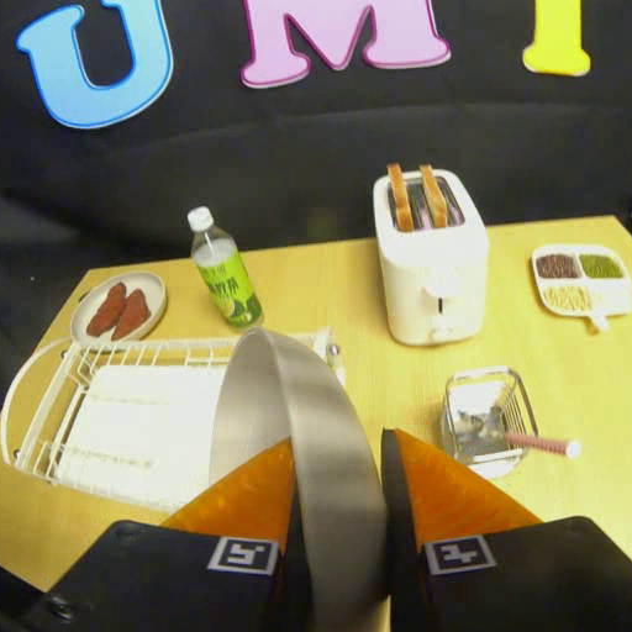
Pulling a string tight with the white toaster as the anchor and the pink handle as the far end, which way does it stretch in the image, right or left?
right
Would a right-to-left scan of this photo reach the green-labelled bottle located at (225,269) before the white toaster?
no
After swapping the positions of the green-labelled bottle located at (225,269) and the pink handle in an editor, which side of the green-labelled bottle located at (225,269) is the pink handle on, right or left?
left
Once the picture is rotated 180 degrees, which would have the smaller top-origin y pixel value, the white toaster or the pink handle?
the pink handle
Would the pink handle lead if the white toaster and the pink handle got reeled in toward the camera together?
yes
